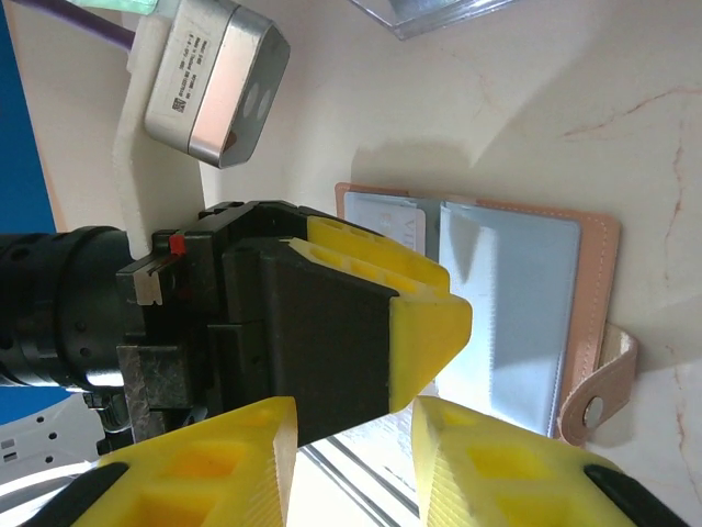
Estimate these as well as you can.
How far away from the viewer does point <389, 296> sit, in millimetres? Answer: approximately 114 millimetres
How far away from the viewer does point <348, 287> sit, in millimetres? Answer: approximately 113 millimetres
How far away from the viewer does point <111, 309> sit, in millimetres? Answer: approximately 135 millimetres
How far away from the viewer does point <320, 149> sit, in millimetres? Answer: approximately 280 millimetres
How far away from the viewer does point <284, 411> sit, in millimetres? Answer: approximately 82 millimetres
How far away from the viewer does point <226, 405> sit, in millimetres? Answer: approximately 126 millimetres
